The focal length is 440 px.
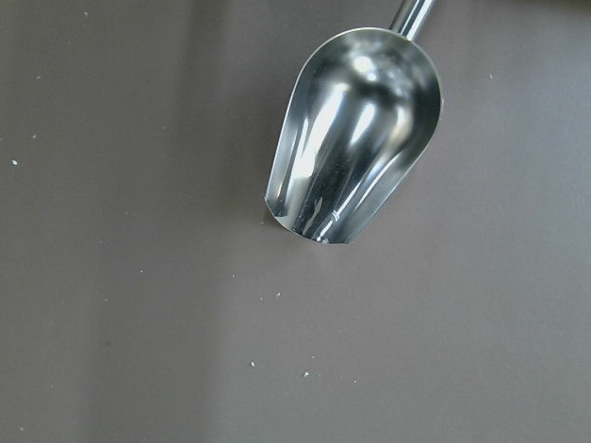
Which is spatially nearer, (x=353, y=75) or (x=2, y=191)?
(x=353, y=75)

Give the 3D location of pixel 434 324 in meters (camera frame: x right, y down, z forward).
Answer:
(0.105, 0.078, 0.329)

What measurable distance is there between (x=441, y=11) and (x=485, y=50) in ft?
0.14

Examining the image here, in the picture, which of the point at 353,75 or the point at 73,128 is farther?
the point at 73,128

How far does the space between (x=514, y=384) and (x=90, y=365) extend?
31.8 cm

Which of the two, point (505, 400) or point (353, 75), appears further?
point (505, 400)

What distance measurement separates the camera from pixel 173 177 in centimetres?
32.0

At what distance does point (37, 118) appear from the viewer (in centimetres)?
31.5

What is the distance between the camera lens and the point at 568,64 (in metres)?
0.33

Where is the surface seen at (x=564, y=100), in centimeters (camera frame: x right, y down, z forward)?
(20.4, -9.2, 33.0)

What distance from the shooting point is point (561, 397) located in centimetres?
33.4

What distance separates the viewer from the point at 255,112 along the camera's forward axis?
0.32 metres

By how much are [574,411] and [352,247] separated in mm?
216

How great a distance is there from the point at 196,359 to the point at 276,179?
146 mm

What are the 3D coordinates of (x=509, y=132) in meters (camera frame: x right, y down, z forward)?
(0.162, -0.067, 0.329)

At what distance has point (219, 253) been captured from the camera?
0.32 m

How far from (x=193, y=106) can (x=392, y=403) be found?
0.877 ft

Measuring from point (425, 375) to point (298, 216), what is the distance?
0.16 meters

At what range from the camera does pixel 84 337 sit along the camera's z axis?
12.57 inches

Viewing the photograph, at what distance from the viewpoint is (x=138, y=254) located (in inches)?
12.59

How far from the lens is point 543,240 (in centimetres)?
33.1
